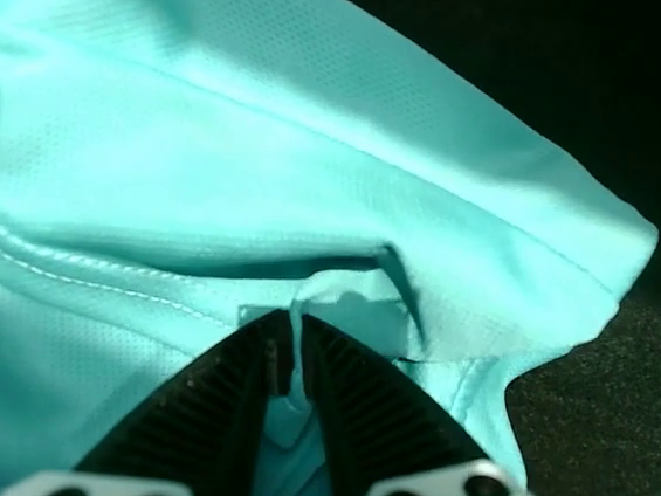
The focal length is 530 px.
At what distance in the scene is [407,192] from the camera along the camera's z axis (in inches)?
5.19

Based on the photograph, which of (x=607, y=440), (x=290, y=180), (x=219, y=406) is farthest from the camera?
(x=607, y=440)

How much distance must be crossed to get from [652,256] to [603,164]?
0.030 meters

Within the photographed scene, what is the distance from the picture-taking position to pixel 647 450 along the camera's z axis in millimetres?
162

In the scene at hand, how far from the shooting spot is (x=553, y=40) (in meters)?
0.136

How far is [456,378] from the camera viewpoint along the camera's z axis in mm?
139

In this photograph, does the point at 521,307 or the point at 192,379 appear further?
the point at 521,307

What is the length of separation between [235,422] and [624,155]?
0.119m

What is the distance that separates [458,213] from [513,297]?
24 mm

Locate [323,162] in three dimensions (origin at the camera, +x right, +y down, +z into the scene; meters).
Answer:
(-0.002, -0.021, 0.132)

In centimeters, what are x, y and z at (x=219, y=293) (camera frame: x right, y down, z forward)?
(-2.9, 1.2, 13.6)

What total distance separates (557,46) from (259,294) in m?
0.099

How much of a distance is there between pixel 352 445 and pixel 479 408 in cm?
6.3

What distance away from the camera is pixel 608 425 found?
0.161 meters

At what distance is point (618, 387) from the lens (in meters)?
0.158

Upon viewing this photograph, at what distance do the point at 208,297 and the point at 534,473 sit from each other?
0.113 meters

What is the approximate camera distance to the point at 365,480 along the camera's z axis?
80mm

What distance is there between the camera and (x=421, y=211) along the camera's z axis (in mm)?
131

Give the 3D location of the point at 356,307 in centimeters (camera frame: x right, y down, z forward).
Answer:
(0.7, 1.5, 13.7)

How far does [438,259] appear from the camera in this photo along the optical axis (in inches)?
5.16

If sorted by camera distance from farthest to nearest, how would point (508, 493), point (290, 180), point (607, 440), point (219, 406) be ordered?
point (607, 440) > point (290, 180) > point (219, 406) > point (508, 493)

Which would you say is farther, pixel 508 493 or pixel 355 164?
pixel 355 164

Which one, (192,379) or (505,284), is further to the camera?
(505,284)
